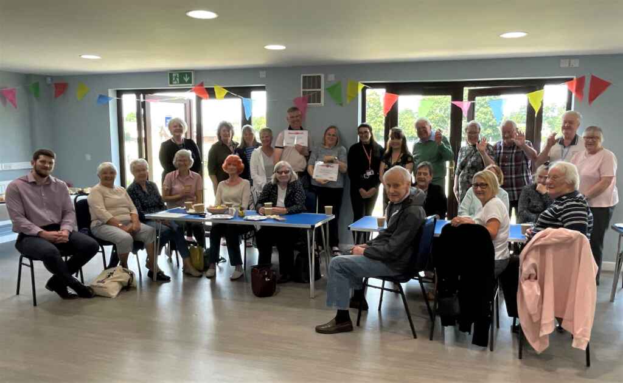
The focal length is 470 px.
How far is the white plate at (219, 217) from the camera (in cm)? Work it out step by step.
Opposite edges: (209, 216), (233, 216)
Actual size ≈ 21.3 cm
Apparent size = 233 − 209 = 24 px
Depth = focal length × actual size ÷ apparent size = 470 × 21.3 ÷ 24 = 417.1 cm
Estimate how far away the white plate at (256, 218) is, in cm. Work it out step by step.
Opposite edges: (243, 218), (267, 218)
Actual size ≈ 20.6 cm
Apparent size = 267 − 243 = 24 px
Depth = focal length × actual size ÷ apparent size = 470 × 20.6 ÷ 24 = 403.4 cm
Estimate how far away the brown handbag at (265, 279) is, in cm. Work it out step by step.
Opposite edges: (263, 265), (263, 297)
Actual size ≈ 27.9 cm
Apparent size = 297 − 265 = 32 px
Depth = focal length × actual size ÷ apparent size = 470 × 27.9 ÷ 32 = 409.8 cm
